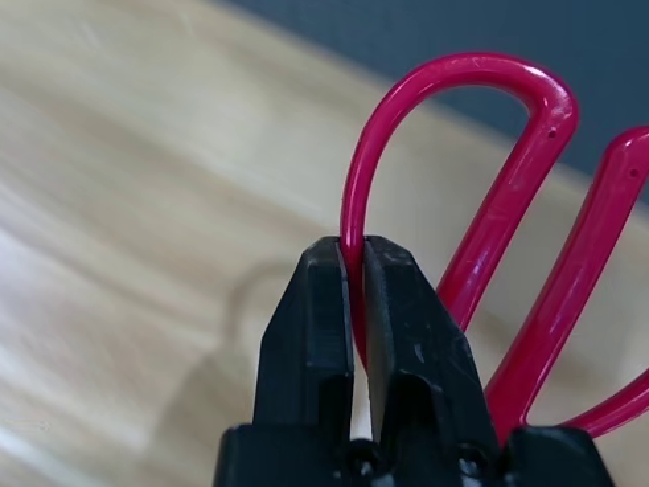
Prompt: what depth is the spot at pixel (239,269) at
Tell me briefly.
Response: It's roughly 9.0 in from the lens.

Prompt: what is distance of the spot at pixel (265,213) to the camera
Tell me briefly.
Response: Looks like 9.6 in.

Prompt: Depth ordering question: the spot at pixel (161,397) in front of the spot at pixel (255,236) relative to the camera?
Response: yes

